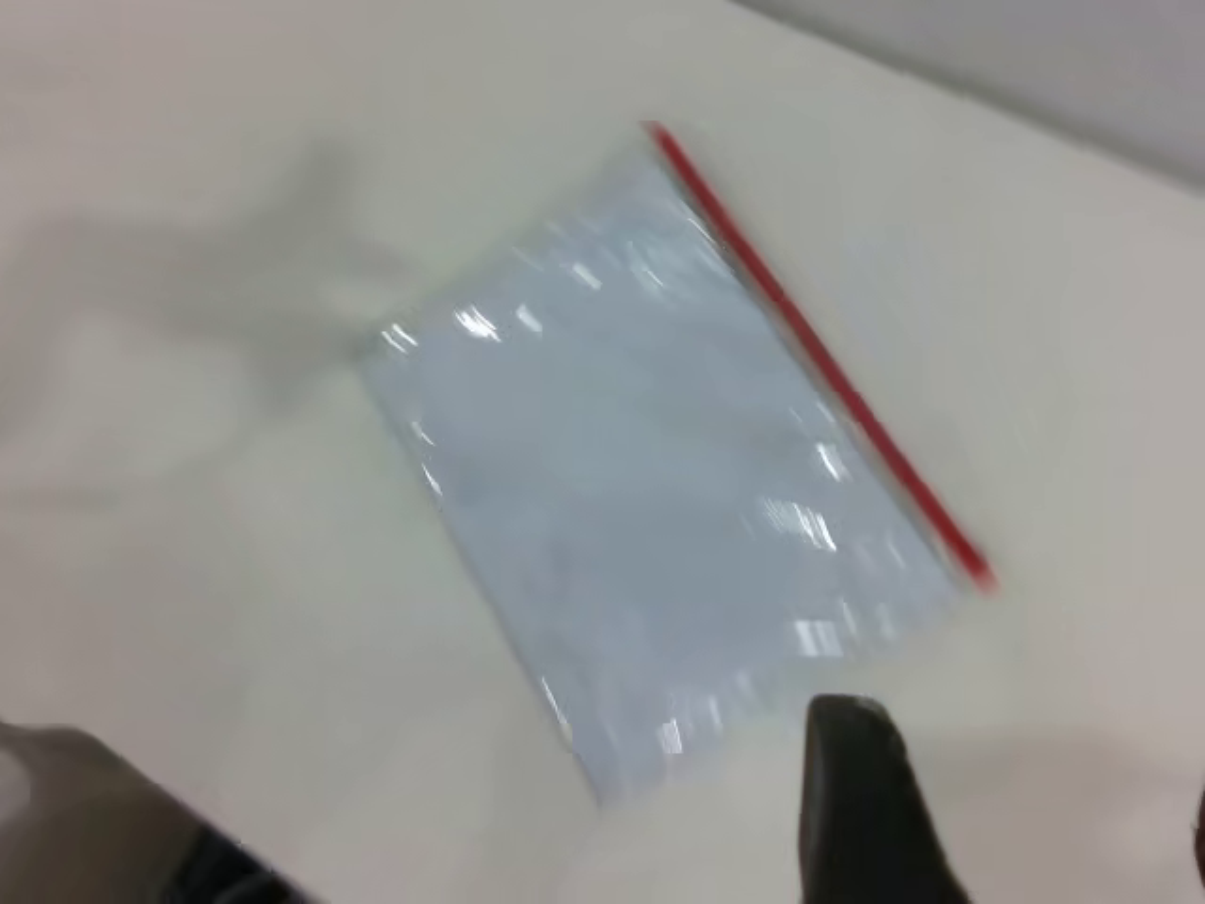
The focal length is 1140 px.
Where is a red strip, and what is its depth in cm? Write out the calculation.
Position in the image: (725, 226)
Edges: (649, 124), (990, 586)
Size in pixels = √((990 - 649)² + (586 - 124)²) = 574 px
True size ≈ 33.9 cm
Depth = focal length · true size / size in pixels = 1140 · 33.9 / 574 = 67.3 cm
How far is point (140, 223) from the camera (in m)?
0.759
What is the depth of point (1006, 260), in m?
0.639
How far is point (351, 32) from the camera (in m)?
0.769
